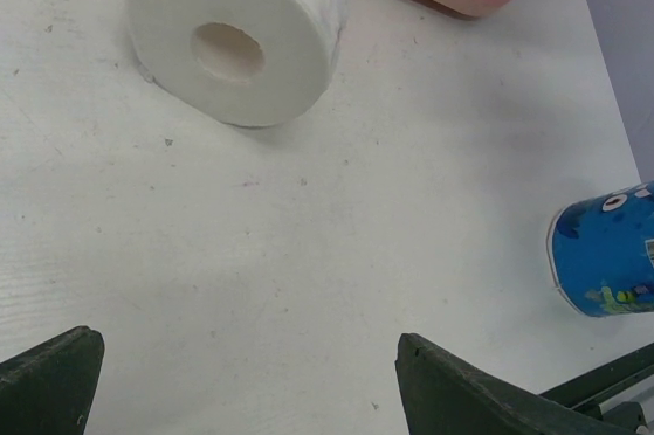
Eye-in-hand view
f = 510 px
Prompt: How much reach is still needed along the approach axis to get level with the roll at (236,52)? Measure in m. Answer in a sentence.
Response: Ignoring sideways offset, the roll at (236,52) is ahead of the fingertips along the tool axis by 0.180 m.

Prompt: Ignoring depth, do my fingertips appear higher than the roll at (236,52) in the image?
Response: No.

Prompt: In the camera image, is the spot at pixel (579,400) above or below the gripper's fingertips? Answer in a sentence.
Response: The spot at pixel (579,400) appears below the gripper's fingertips in the camera image.

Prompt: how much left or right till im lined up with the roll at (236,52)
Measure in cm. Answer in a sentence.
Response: The lateral offset of the roll at (236,52) from the gripper fingertips is 1.1 cm to the left.

